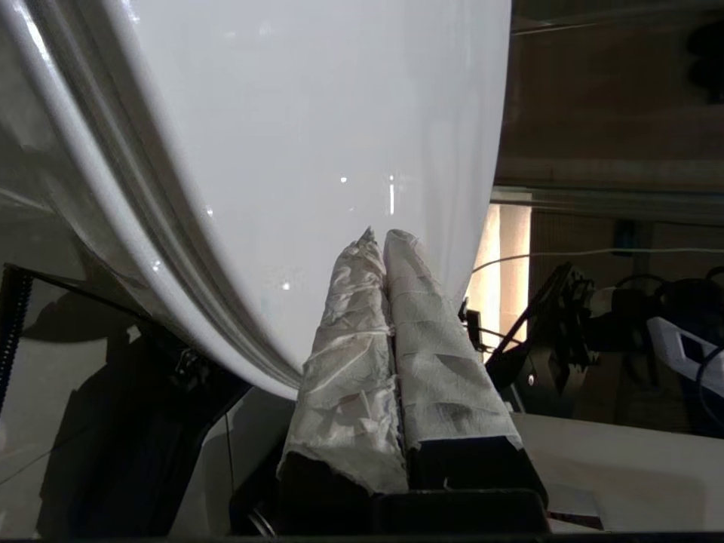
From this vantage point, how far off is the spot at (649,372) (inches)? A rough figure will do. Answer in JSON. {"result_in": 25}
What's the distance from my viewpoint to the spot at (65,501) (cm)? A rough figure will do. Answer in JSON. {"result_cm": 61}
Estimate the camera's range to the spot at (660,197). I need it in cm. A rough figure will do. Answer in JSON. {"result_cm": 118}
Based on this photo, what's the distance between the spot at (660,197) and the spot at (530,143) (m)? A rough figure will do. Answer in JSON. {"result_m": 0.67}
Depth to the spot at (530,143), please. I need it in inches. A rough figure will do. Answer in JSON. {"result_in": 70}
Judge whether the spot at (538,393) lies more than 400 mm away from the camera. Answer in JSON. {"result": true}
